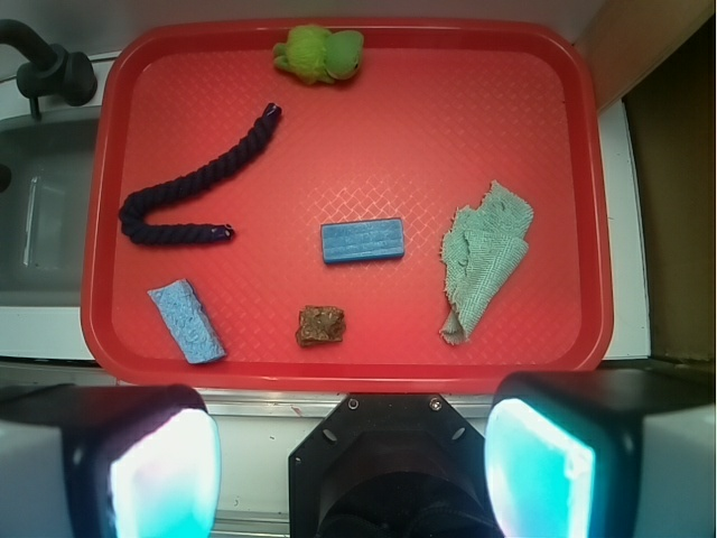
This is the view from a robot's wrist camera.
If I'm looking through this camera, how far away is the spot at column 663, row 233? 0.274 meters.
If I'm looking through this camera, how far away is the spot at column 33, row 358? 0.311 meters.
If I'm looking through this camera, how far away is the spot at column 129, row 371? 0.280 meters.
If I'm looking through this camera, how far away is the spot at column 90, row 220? 0.293 meters.
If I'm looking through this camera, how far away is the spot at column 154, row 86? 0.321 meters.
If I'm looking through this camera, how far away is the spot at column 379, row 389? 0.275 meters.
